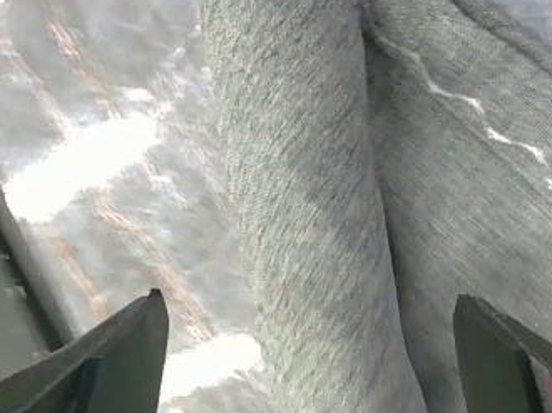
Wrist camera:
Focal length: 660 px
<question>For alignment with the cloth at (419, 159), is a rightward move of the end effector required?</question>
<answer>Yes</answer>
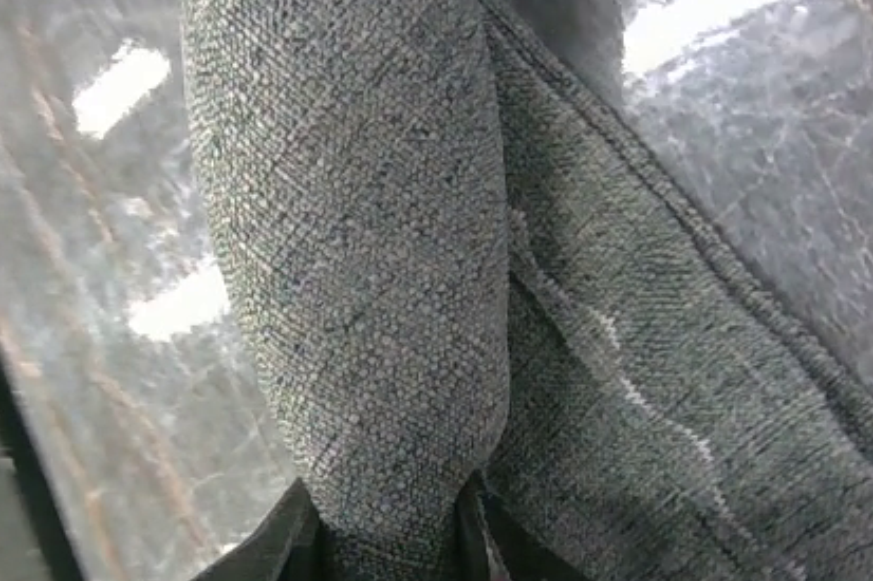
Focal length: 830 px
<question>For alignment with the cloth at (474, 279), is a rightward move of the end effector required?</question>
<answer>Yes</answer>
